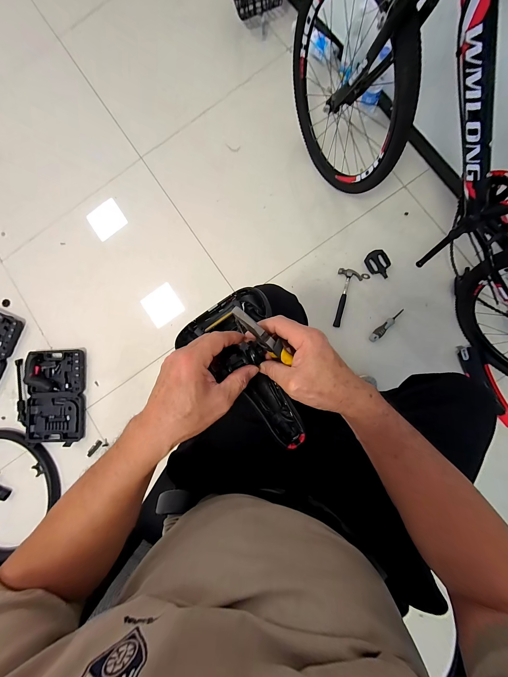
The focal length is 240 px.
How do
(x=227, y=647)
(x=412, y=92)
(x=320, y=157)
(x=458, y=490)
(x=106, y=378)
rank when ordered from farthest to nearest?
(x=106, y=378) → (x=320, y=157) → (x=412, y=92) → (x=458, y=490) → (x=227, y=647)

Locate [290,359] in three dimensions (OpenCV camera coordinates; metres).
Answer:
(0.043, 0.025, 0.288)

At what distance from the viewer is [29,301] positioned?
1.085 meters

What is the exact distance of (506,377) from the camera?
87.0 centimetres

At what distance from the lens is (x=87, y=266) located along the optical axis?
42.57 inches

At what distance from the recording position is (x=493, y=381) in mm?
853

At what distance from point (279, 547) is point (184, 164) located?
1.301m

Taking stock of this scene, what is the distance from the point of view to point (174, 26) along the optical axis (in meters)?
1.053

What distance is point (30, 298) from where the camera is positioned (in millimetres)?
1087

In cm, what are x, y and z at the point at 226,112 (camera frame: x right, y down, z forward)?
(-11.3, -91.8, 98.7)

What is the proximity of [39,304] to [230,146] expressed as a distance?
1.075 meters

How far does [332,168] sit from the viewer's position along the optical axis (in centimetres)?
92.3

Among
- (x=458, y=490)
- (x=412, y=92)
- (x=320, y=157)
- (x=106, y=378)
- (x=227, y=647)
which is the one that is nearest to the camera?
(x=227, y=647)

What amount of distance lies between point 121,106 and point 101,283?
31.76 inches

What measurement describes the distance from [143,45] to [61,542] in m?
1.739

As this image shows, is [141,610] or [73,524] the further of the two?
[73,524]

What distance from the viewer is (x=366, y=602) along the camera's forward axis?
237 millimetres

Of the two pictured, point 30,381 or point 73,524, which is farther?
point 30,381

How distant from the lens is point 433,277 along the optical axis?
2.930ft

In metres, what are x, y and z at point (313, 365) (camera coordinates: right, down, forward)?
(0.064, 0.029, 0.264)

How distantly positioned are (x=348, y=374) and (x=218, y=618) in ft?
0.779

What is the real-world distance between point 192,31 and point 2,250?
1278mm

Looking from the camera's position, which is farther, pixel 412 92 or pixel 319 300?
pixel 319 300
